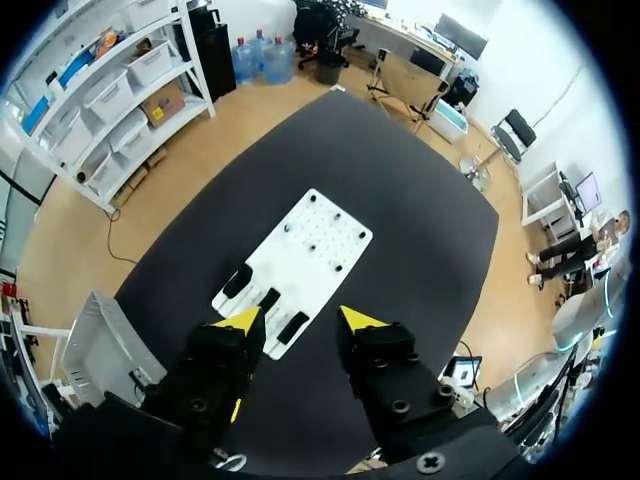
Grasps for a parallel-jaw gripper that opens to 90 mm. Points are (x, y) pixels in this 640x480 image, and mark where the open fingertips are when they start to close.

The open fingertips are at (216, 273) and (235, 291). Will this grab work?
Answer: No

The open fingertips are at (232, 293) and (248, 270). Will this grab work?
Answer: No

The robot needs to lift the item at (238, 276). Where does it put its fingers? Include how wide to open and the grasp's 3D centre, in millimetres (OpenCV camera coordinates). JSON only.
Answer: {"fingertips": [[231, 273], [250, 291]], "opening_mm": 49, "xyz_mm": [-117, 88, 357]}

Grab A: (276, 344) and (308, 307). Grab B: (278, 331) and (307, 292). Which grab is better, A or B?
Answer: A

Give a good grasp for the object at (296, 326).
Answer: [[283, 319], [302, 333]]

